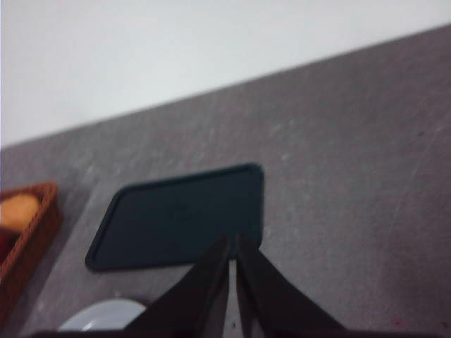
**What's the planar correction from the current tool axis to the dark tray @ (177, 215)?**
Move the gripper 8.1cm to the left and 16.7cm down.

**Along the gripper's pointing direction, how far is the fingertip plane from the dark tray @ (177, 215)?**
It's 31.6cm.

